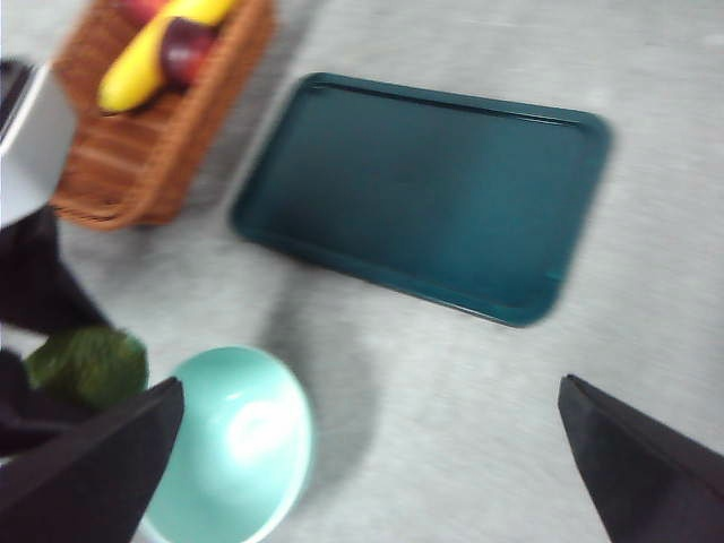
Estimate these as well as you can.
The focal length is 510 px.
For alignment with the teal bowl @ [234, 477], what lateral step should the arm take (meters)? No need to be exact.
About 0.09 meters to the left.
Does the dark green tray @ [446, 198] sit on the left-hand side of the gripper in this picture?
No
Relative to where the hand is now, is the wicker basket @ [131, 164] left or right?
Left, judging by the image.
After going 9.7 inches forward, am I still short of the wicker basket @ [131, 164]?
Yes
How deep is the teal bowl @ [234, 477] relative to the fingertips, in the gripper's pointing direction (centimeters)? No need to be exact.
Something like 17 centimeters.
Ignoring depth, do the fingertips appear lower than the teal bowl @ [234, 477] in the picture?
No.
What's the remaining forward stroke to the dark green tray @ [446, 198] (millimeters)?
Looks like 269 millimeters.
